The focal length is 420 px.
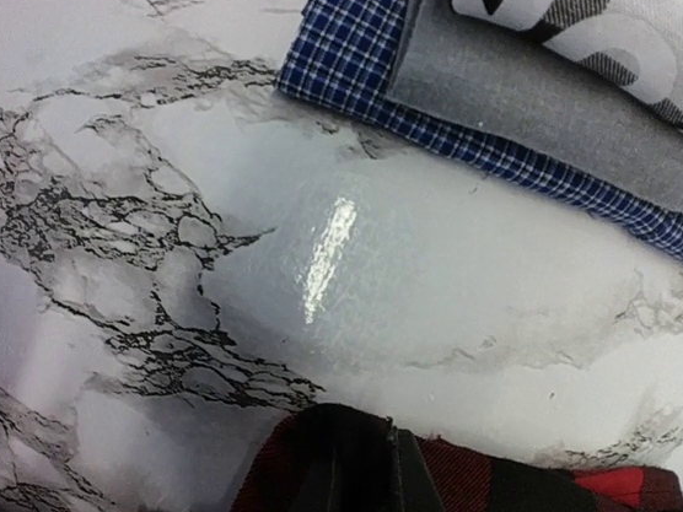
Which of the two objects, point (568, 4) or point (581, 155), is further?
point (581, 155)

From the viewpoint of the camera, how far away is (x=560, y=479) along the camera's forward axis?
10.9 cm

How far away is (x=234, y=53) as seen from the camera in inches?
5.08

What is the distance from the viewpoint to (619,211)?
12.6 centimetres

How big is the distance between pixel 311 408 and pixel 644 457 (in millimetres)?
145

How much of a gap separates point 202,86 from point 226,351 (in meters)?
0.084

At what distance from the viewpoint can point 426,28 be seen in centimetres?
9.5

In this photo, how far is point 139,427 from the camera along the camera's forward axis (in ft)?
0.360

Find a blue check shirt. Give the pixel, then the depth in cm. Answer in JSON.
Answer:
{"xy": [359, 38], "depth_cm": 11.3}

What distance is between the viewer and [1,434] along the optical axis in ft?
0.330

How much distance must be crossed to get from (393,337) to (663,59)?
105mm

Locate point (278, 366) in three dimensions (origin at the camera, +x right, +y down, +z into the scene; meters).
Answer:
(-0.018, 0.032, 0.119)

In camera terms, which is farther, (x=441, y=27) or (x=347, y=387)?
(x=347, y=387)

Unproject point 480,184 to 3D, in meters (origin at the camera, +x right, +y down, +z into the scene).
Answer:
(0.047, -0.024, 0.136)

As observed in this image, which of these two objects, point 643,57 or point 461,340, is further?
point 461,340

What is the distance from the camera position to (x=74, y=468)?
0.104 meters

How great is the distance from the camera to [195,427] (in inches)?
4.43

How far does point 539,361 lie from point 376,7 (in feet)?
0.417
